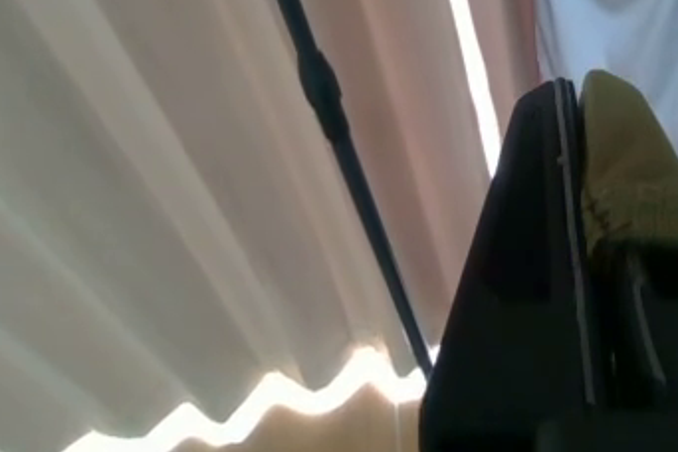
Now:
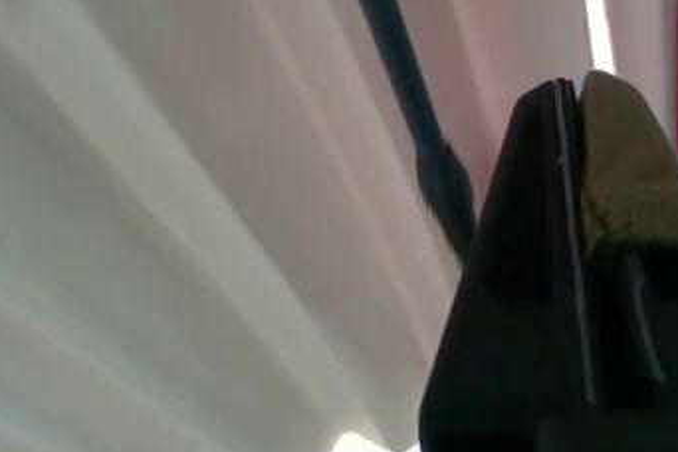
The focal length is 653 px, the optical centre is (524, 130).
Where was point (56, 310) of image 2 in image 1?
[30, 212]
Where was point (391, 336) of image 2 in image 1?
[312, 265]
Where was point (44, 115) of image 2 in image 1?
[34, 45]
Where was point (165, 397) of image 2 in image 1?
[116, 309]
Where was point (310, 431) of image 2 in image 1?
[243, 362]
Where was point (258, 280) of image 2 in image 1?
[197, 197]
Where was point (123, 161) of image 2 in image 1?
[94, 87]
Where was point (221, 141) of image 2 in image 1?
[170, 70]
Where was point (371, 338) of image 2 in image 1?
[294, 263]
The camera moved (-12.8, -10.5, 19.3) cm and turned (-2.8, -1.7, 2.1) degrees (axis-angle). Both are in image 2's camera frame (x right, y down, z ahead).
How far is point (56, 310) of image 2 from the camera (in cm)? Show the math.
Match in image 1: (30, 212)
Lens distortion: small
Without the rotation = (30, 212) rotated by (2.8, 1.7, -2.1) degrees = (65, 196)
Parallax in y = 196 − 310 = -114 px
Pixels from centre = 196 − 130 = 66 px
Depth = (focal length × move down − pixels from centre × move ahead) ÷ parallax = (653 × (-10.5) − 66 × 19.3) ÷ (-114) = (-6856.5 − 1273.8) ÷ (-114) = -8130.3 ÷ (-114) = 71.3 cm
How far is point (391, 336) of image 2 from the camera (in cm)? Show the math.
Match in image 1: (312, 265)
Lens distortion: small
Without the rotation = (312, 265) rotated by (2.8, 1.7, -2.1) degrees = (339, 238)
Parallax in y = 238 − 336 = -98 px
Pixels from centre = 238 − 130 = 108 px
Depth = (focal length × move down − pixels from centre × move ahead) ÷ parallax = (653 × (-10.5) − 108 × 19.3) ÷ (-98) = (-6856.5 − 2084.4) ÷ (-98) = -8940.9 ÷ (-98) = 91.2 cm
